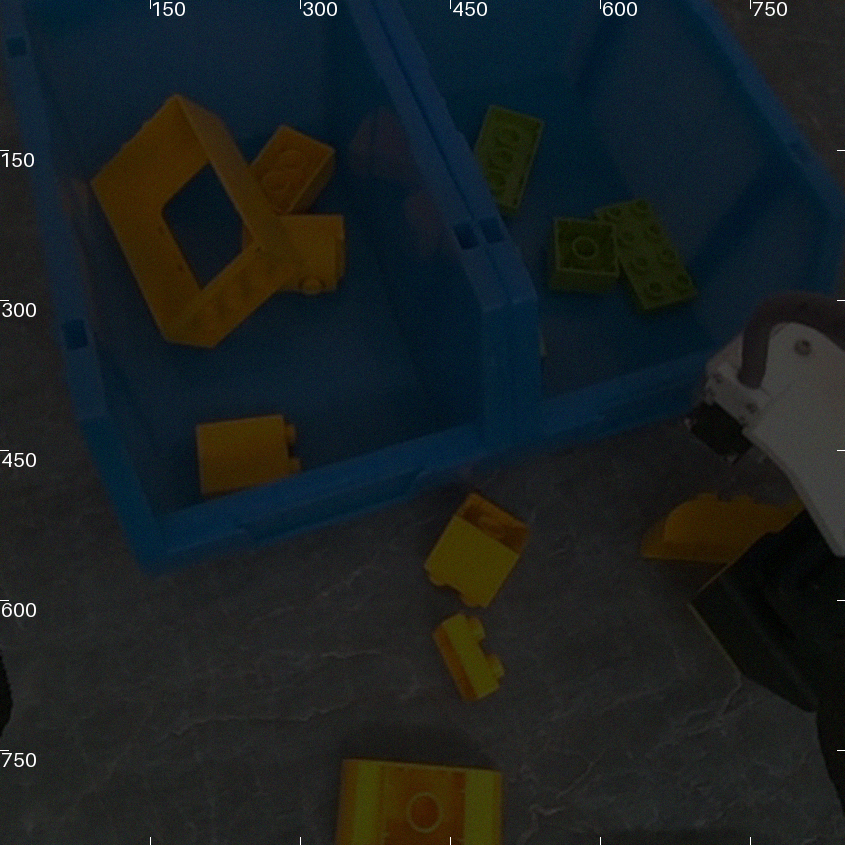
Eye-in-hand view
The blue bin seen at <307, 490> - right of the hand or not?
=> no
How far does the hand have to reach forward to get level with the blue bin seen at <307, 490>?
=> 19.8 cm
